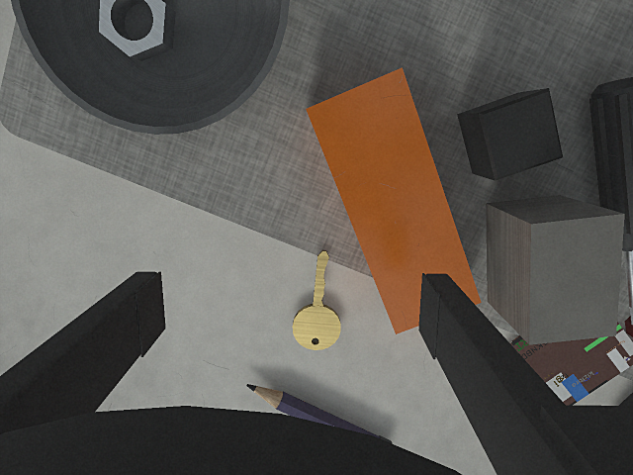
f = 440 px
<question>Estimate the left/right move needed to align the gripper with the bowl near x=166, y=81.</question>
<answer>Left: 0.057 metres.</answer>
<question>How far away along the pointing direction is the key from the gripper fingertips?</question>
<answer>About 0.054 metres.</answer>
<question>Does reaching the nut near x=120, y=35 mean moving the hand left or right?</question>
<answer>Left.</answer>
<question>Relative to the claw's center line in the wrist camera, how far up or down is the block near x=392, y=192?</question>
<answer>Up: 0.037 metres.</answer>
